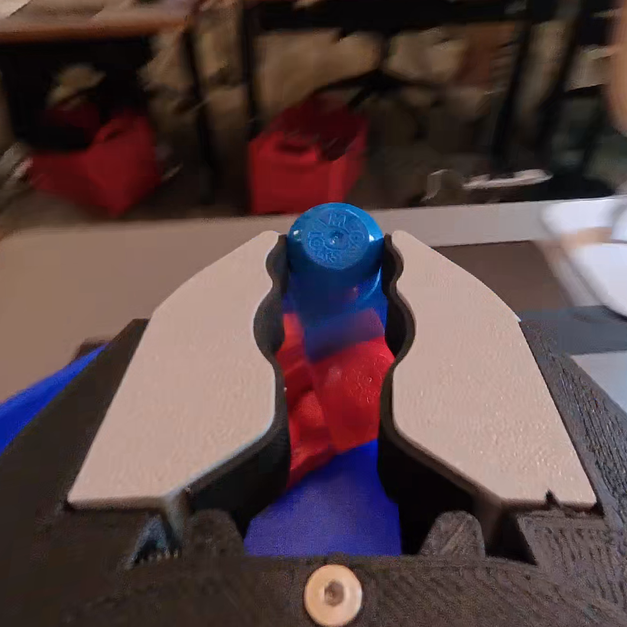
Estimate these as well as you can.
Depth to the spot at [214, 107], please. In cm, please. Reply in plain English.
The spot at [214, 107] is at a depth of 246.1 centimeters.
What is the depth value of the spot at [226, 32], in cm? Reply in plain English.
The spot at [226, 32] sits 299.9 centimeters from the camera.
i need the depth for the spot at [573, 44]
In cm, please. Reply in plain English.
The z-distance from the camera to the spot at [573, 44] is 164.2 centimeters.
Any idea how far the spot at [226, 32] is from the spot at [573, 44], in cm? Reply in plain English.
As the crow flies, the spot at [226, 32] to the spot at [573, 44] is 222.1 centimeters.
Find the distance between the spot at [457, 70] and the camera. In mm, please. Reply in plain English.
The z-distance from the camera to the spot at [457, 70] is 2670 millimeters.
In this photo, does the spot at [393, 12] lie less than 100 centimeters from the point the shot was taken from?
No.
